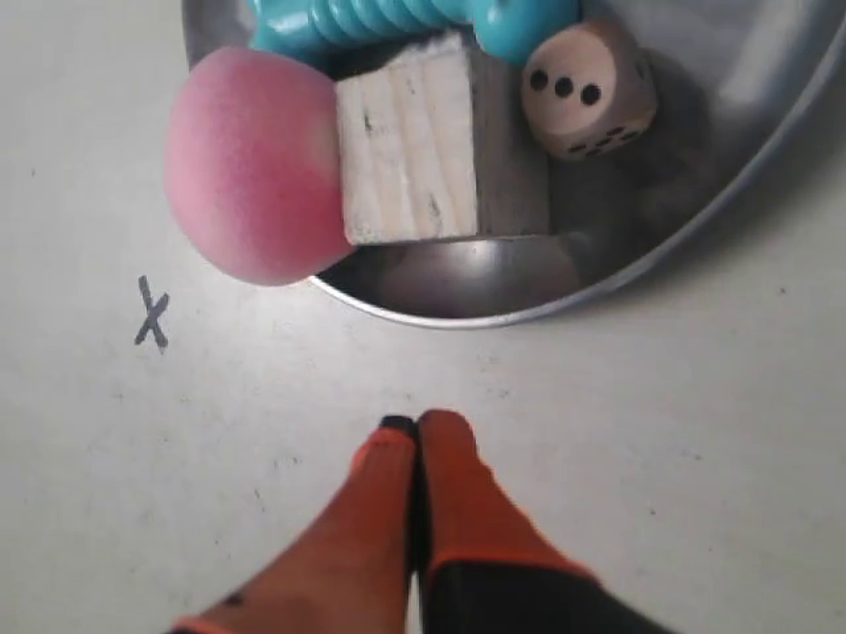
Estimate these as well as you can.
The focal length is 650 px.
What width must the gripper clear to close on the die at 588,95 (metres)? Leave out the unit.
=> 0.037
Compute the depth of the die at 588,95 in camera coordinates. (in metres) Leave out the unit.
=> 0.177
